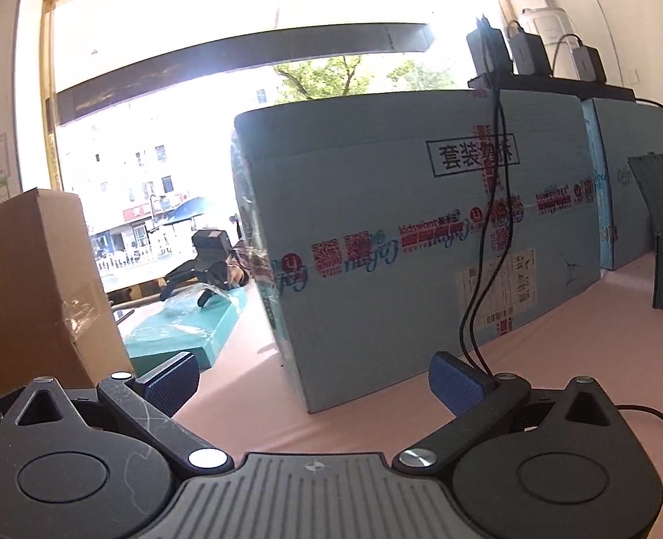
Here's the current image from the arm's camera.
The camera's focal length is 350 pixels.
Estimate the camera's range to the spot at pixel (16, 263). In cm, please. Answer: 26.3
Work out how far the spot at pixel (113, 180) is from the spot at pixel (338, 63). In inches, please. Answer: 106.2
